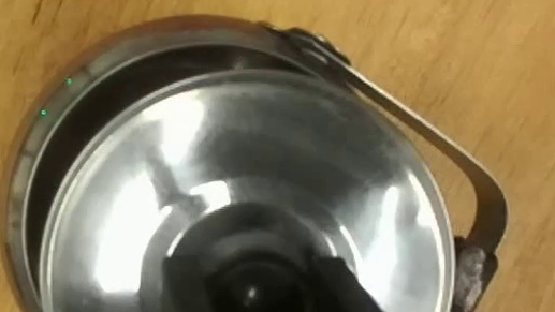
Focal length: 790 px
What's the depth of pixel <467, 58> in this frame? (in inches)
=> Roughly 11.5 inches.
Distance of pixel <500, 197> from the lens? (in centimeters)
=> I'd estimate 29.8 centimeters.
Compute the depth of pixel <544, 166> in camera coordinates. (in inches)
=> It's roughly 11.9 inches from the lens.
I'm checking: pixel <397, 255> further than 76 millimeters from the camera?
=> yes
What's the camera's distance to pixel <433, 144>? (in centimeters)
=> It's 28.7 centimeters away.
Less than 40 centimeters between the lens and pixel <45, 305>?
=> yes
